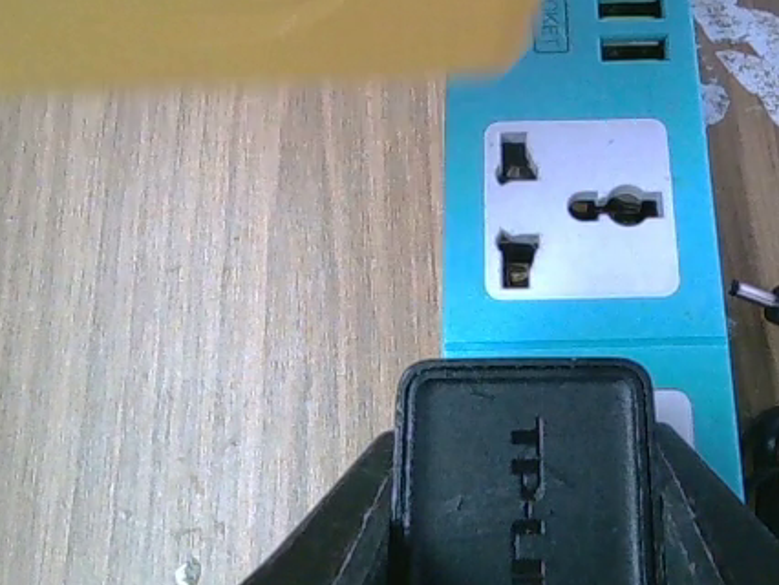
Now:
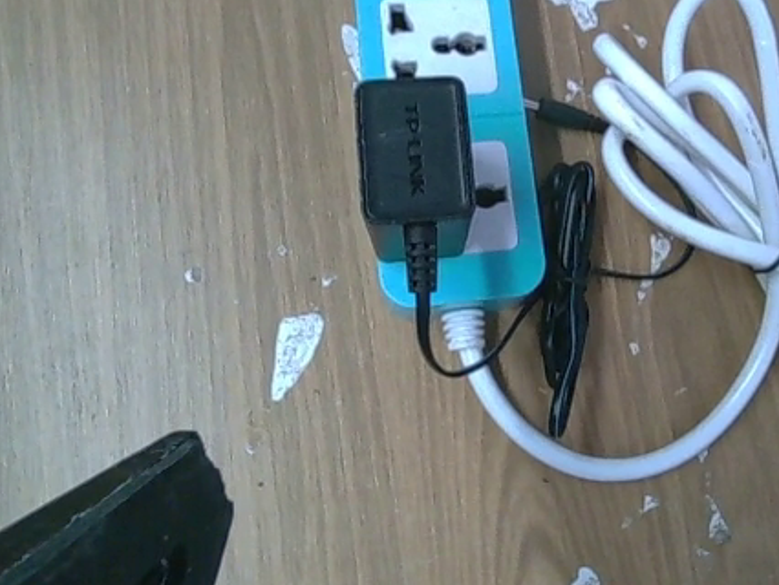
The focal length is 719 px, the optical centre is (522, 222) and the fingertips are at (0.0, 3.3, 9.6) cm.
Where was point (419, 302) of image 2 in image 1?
out of view
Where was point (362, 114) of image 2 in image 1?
[411, 446]
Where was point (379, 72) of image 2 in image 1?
[473, 255]
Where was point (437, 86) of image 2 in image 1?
[590, 384]
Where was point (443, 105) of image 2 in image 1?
[601, 433]
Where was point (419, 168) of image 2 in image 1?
out of view
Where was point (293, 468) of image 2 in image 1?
out of view
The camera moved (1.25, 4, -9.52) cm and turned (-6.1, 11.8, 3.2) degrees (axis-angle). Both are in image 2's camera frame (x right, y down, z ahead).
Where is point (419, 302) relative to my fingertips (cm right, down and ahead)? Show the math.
Same point in image 1: out of view, so can't triangulate
Depth by eye ≈ 16.2 cm
Right of the camera = (x − centre x) × depth ÷ focal length = (419 − 522) × 16.2 ÷ 719 = -2.3 cm
Down from the camera = (y − centre y) × depth ÷ focal length = (302 − 222) × 16.2 ÷ 719 = 1.8 cm
From the fingertips = (right, down, depth) − fingertips = (-2.3, 1.8, 16.2) − (0.0, 3.3, 9.6) = (-2.3, -1.5, 6.6) cm
Would the fingertips close on that exact spot? no
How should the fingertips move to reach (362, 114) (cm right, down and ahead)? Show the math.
Same point in image 1: (411, 446)
Lens distortion: small
Without the rotation = (411, 446) rotated by (6.1, -11.8, -3.2) degrees = (269, 384)
Disparity in y = 384 − 114 = 270 px
Pixels from centre = 384 − 222 = 162 px
Depth = (focal length × move down − pixels from centre × move ahead) ÷ disparity = (719 × 4 − 162 × (-9.52)) ÷ 270 = (2876 − (-1542.24)) ÷ 270 = 4418.24 ÷ 270 = 16.4 cm
Right of the camera = (x − centre x) × depth ÷ focal length = (362 − 522) × 16.4 ÷ 719 = -3.6 cm
Down from the camera = (y − centre y) × depth ÷ focal length = (114 − 222) × 16.4 ÷ 719 = -2.5 cm
From the fingertips = (right, down, depth) − fingertips = (-3.6, -2.5, 16.4) − (0.0, 3.3, 9.6) = (-3.6, -5.8, 6.8) cm
Would the fingertips close on that exact spot? no
